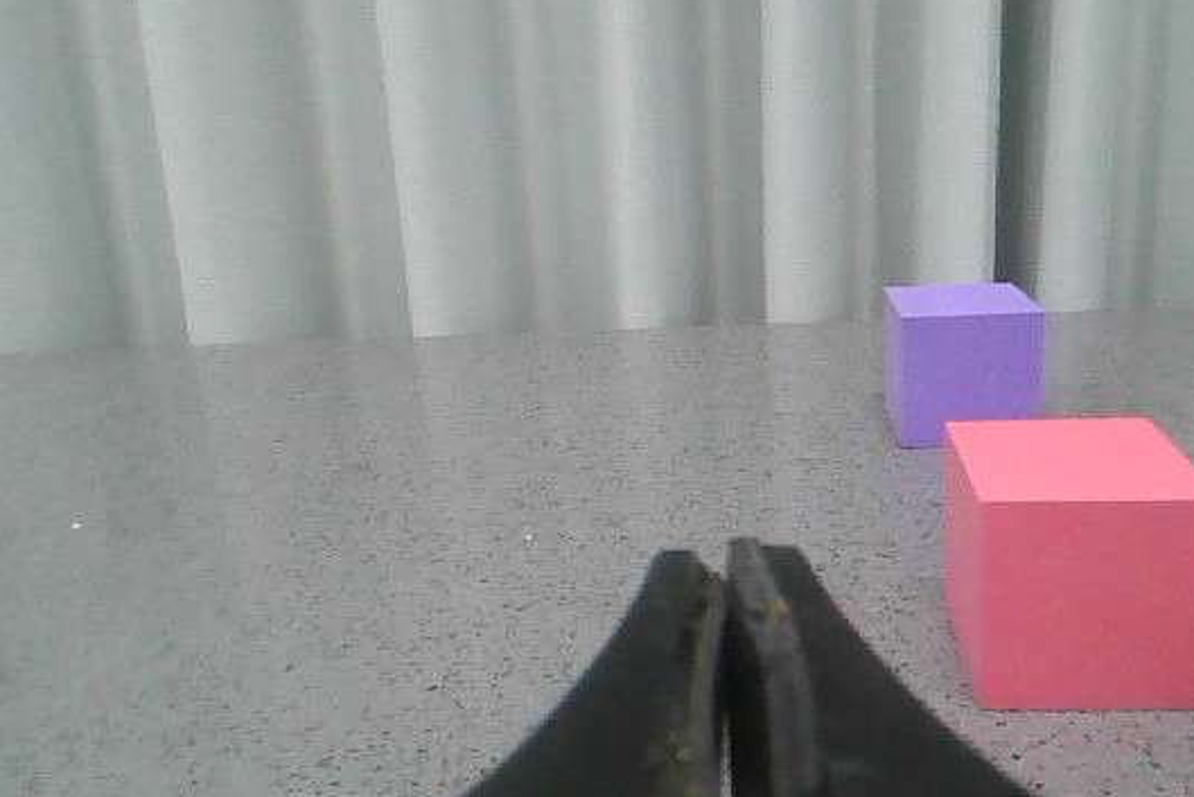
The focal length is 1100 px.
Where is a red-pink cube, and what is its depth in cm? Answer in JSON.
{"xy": [1084, 522], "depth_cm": 27.8}
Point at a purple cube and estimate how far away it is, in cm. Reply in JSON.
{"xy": [962, 342], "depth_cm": 47.2}
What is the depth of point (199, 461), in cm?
51.2
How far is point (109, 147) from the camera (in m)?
0.714
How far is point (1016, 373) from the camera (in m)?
0.476
